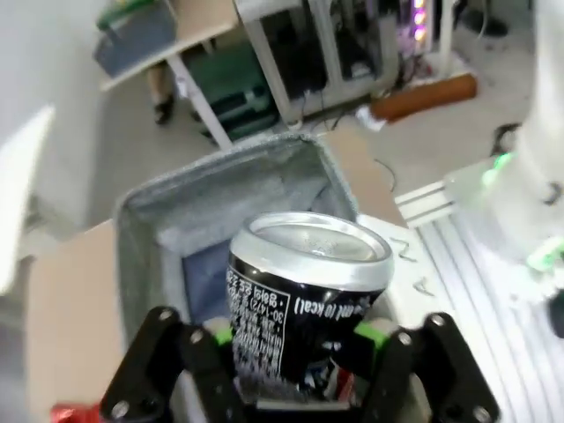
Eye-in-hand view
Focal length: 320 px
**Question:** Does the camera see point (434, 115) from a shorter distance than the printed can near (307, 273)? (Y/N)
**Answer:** N.

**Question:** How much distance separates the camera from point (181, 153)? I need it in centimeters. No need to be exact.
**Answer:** It's roughly 167 cm from the lens.

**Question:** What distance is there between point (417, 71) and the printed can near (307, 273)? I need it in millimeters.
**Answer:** About 1748 mm.

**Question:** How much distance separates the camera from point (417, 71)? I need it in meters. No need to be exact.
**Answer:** I'd say 1.48 m.

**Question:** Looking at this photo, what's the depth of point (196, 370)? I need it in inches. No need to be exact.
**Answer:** It's 4 in away.

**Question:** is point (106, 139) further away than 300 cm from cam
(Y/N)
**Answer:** N.

